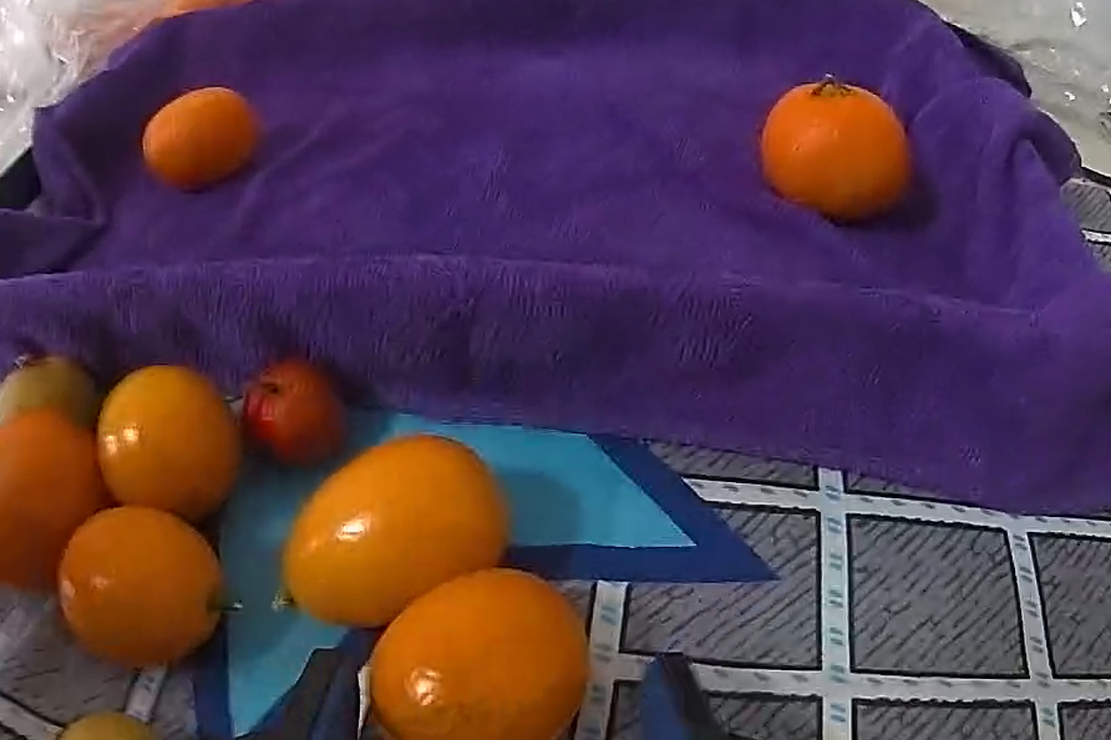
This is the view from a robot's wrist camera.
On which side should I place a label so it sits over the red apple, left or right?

left

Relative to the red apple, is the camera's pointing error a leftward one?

no

